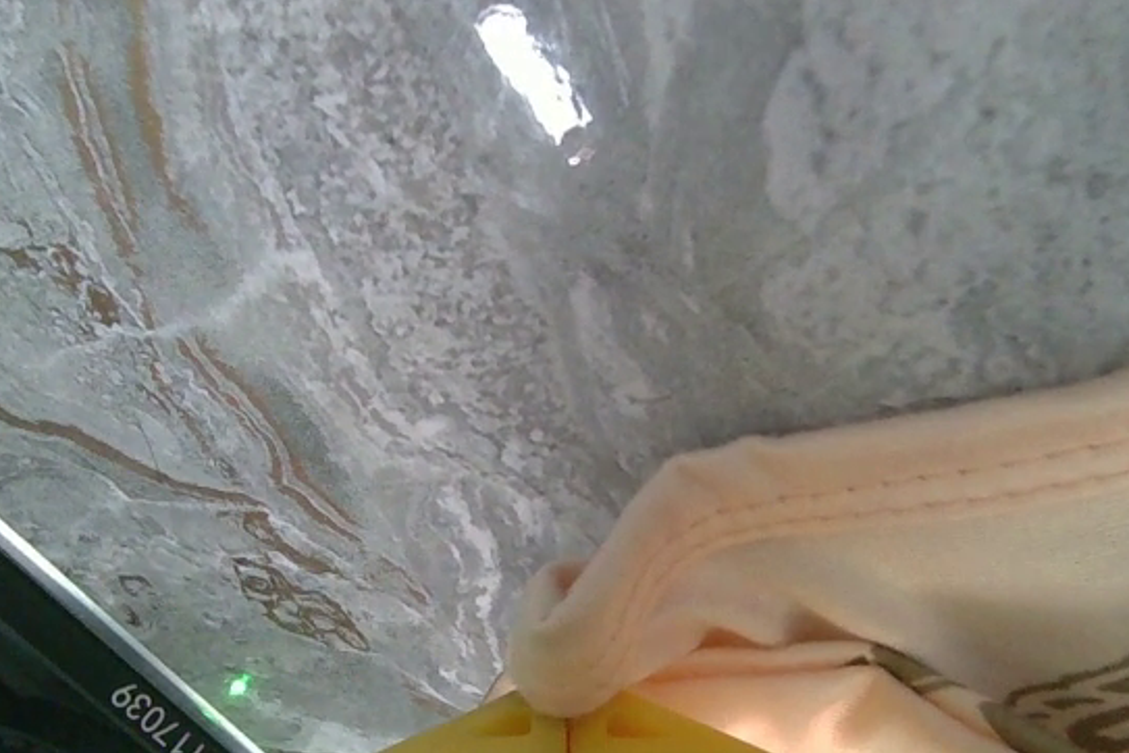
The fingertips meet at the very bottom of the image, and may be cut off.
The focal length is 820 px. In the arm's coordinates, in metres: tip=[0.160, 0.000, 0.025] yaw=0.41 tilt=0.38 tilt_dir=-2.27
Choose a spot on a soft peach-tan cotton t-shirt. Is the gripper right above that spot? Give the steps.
Soft peach-tan cotton t-shirt: at (917, 552)
Where the gripper would land: (608, 625)
Error right in the image ≈ 0.032 m
Error up in the image ≈ 0.028 m
Image right, in the arm's axes = (cos(yaw), sin(yaw)) = (cos(0.41), sin(0.41)) = (0.917, 0.399)
Image up, in the arm's axes = (-sin(yaw), cos(yaw)) = (-0.399, 0.917)
Move = error right × image right + error up × image up = 0.032 × (0.917, 0.399) + 0.028 × (-0.399, 0.917) = (0.018, 0.038) m
Target = tip + move = (0.160, 0.000) + (0.018, 0.038) = (0.178, 0.038) m
Distance to move = √(0.018² + 0.038²) = 0.042 m
Lined up (within 0.02 m)? 0.042 ≥ 0.02, so no
